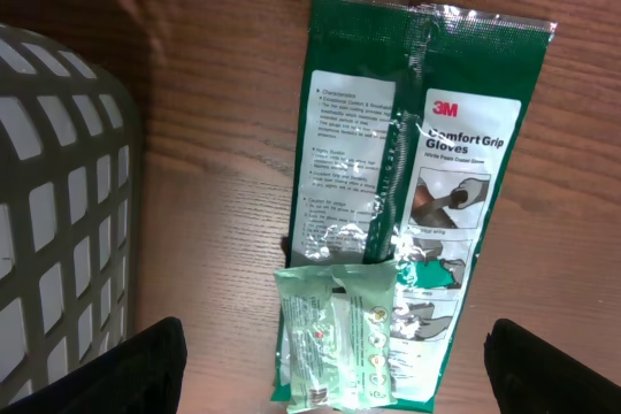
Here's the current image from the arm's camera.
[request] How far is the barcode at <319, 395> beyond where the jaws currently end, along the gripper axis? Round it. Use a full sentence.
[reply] For the fingertips to be even with the barcode at <319, 395>, the arm must advance 0.12 meters.
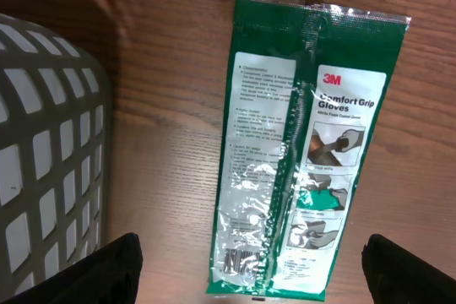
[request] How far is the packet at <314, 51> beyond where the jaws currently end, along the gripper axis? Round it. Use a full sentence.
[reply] For the fingertips to be even with the packet at <314, 51>, the arm must advance 0.17 meters.
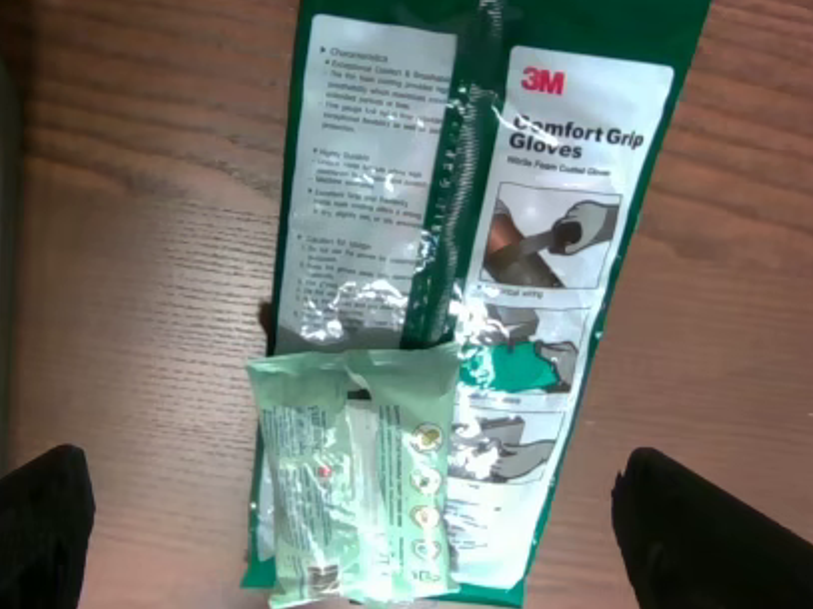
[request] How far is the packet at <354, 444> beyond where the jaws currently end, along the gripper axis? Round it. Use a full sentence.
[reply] For the fingertips to be even with the packet at <354, 444>, the arm must advance 0.12 meters.
